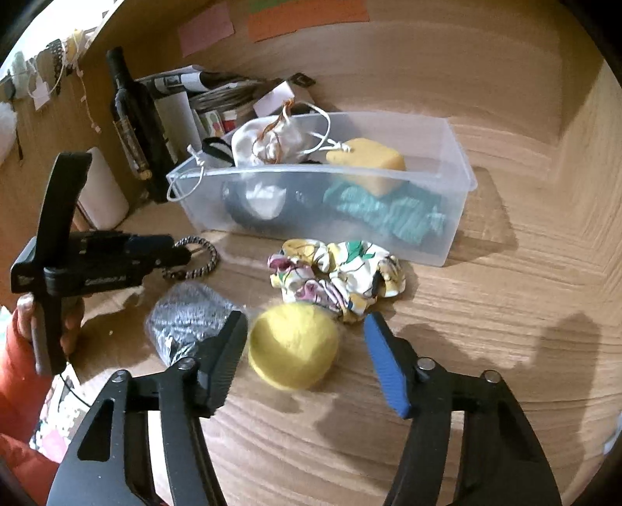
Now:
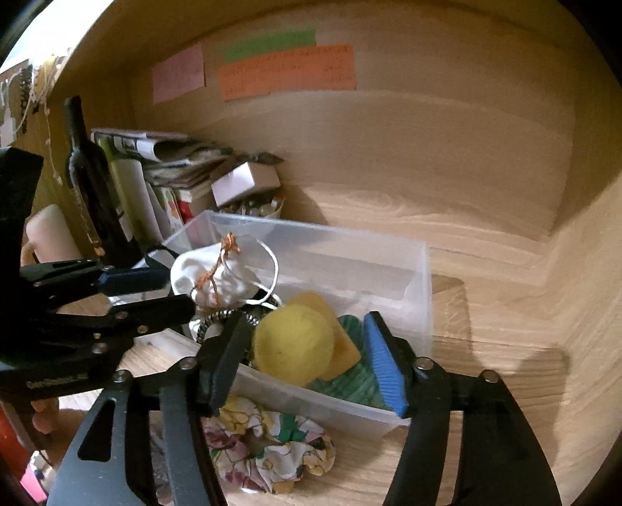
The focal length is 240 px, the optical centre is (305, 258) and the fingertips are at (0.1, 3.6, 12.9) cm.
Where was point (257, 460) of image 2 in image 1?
[330, 274]
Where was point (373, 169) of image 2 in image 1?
[394, 82]
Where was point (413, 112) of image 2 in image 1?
[419, 35]
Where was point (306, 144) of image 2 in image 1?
[333, 67]
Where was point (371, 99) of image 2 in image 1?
[383, 27]
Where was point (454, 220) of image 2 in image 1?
[470, 122]
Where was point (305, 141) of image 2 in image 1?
[332, 65]
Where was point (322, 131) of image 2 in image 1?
[346, 56]
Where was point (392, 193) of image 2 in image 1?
[413, 101]
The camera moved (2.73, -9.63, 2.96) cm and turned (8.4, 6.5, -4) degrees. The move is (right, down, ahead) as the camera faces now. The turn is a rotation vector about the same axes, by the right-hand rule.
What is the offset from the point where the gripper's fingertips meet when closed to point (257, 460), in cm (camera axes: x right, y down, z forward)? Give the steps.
Same point in image 1: (330, 274)
Lens distortion: too large to triangulate
Estimated depth ≈ 11.1 cm
Right of the camera ≈ -3.0 cm
Down from the camera ≈ 13.0 cm
From the fingertips = (right, down, depth) - fingertips = (-3.0, 13.0, 11.1) - (0.1, 3.6, 12.9) = (-3.1, 9.4, -1.8) cm
Between the fingers? no
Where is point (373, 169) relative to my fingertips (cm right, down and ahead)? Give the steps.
Same point in image 1: (394, 82)
Lens distortion: too large to triangulate
Estimated depth ≈ 29.0 cm
Right of the camera ≈ 9.0 cm
Down from the camera ≈ -11.6 cm
From the fingertips = (right, down, depth) - fingertips = (9.0, -11.6, 29.0) - (0.1, 3.6, 12.9) = (8.9, -15.2, 16.1) cm
Between the fingers? no
